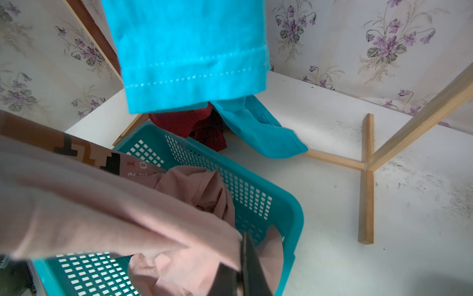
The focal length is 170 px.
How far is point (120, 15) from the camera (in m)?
0.063
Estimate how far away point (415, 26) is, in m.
0.337
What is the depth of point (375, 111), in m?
0.424
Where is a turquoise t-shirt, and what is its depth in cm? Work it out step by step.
Position in the image: (193, 46)
Opposite edges: (118, 57), (267, 43)
Span in the image = √((267 − 118)² + (57 − 43)²) = 150 px
Actual span ≈ 6.3 cm
Depth = focal length × actual span ÷ span in the image = 170 × 6.3 ÷ 150 = 7.1 cm
